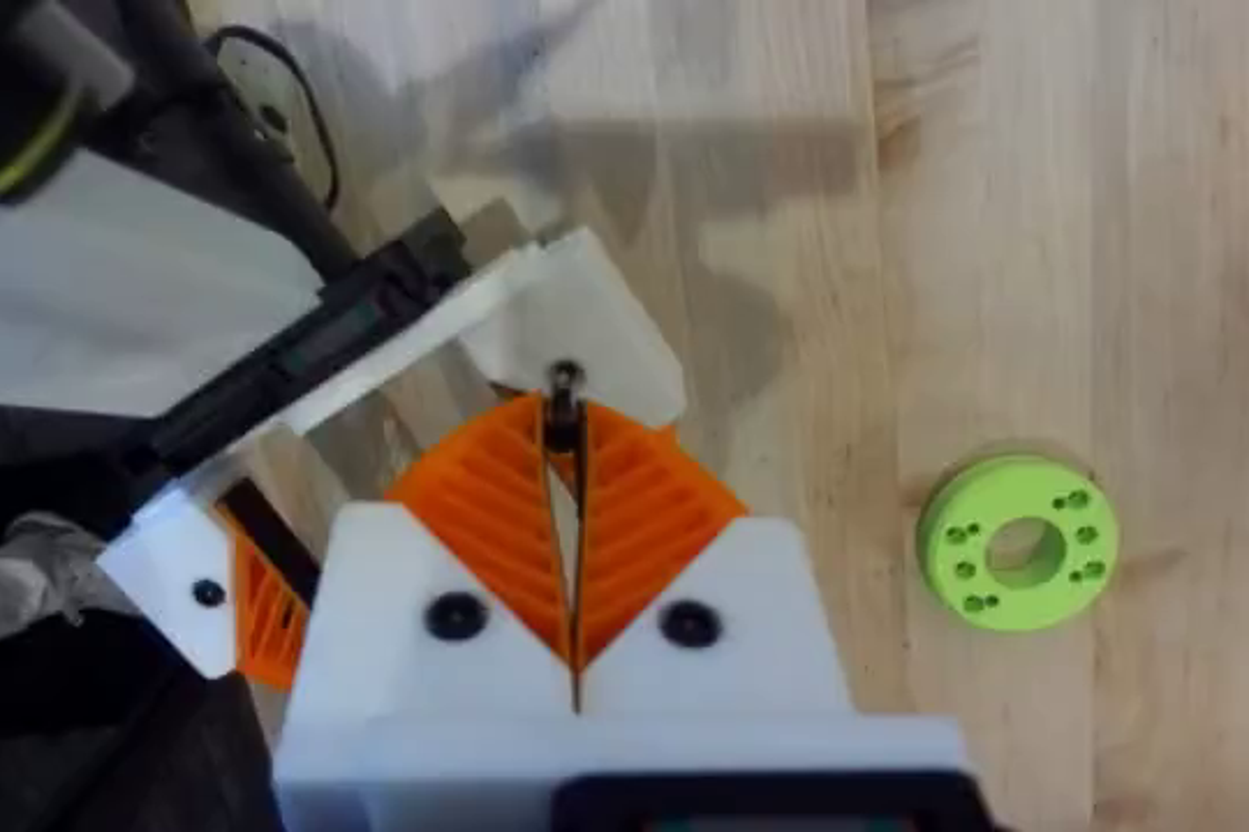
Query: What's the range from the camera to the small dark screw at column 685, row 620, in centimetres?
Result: 14.0
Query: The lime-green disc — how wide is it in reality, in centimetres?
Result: 9.1
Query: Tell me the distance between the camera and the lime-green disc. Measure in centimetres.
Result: 40.7
